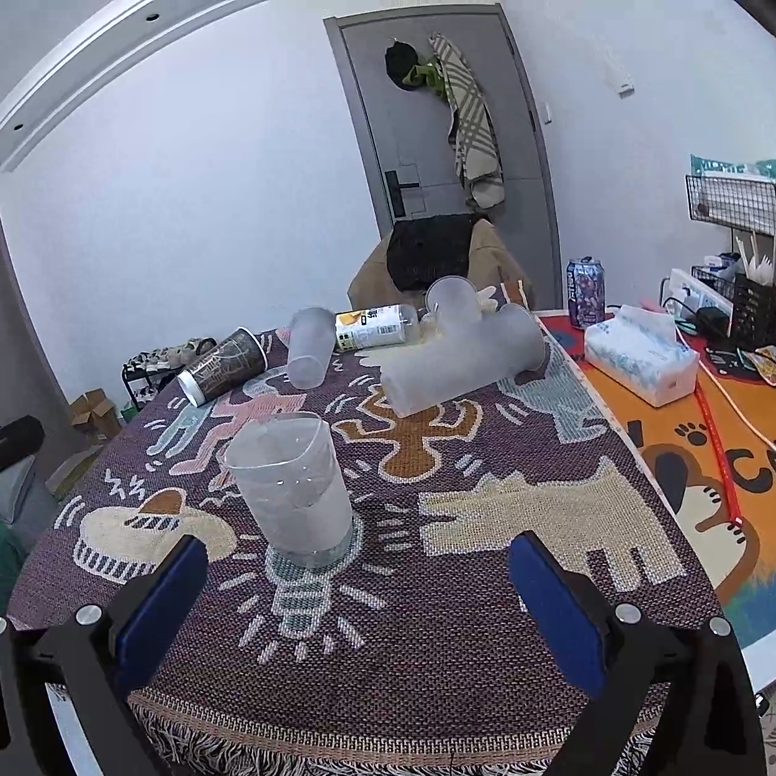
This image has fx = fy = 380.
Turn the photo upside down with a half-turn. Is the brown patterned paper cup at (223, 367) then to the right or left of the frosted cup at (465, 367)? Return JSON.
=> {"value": "right"}
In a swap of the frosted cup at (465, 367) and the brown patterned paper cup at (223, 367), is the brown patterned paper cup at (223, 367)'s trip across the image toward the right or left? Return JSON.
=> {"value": "right"}
